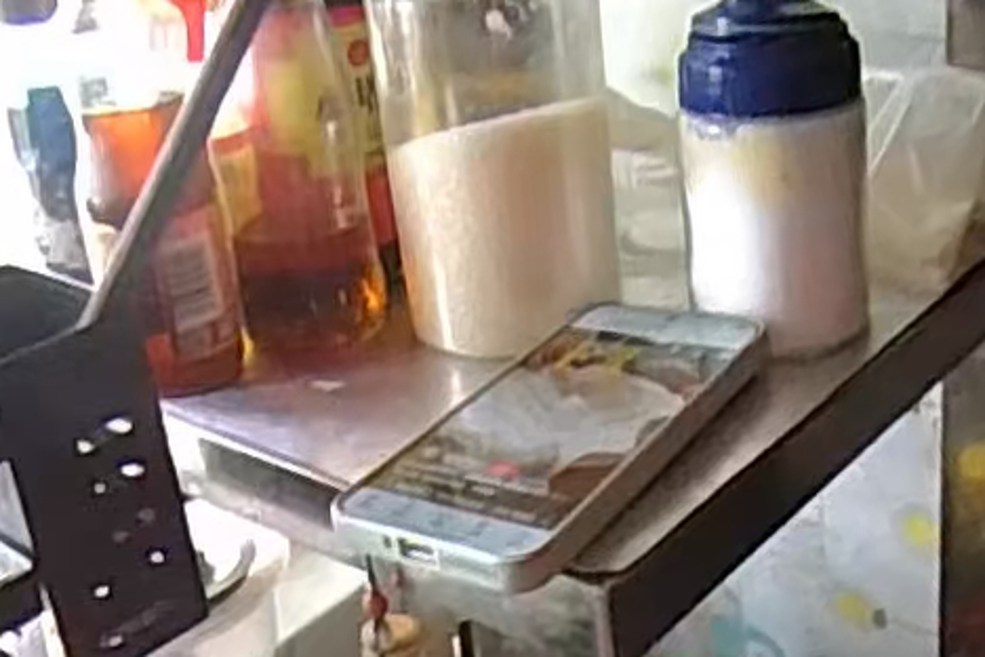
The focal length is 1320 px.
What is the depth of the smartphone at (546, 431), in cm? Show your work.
Edges: (410, 567), (735, 316)
Physical size across the view ≈ 12.8 cm
Size in the image = √((735 − 410)² + (567 − 316)²) = 411 px
Depth = focal length × physical size / size in the image = 1320 × 12.8 / 411 = 41.1 cm
